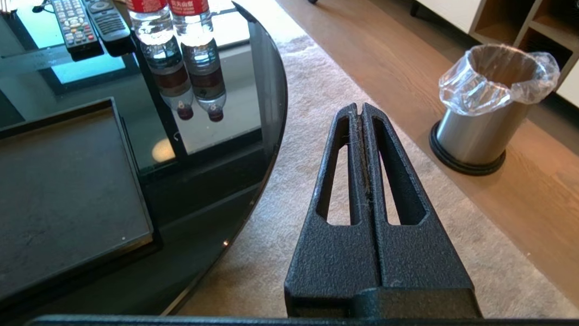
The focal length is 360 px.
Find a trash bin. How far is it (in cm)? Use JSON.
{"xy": [525, 73], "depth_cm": 91.4}
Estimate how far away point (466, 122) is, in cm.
93.4
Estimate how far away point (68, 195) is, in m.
0.37
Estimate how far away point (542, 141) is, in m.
1.12
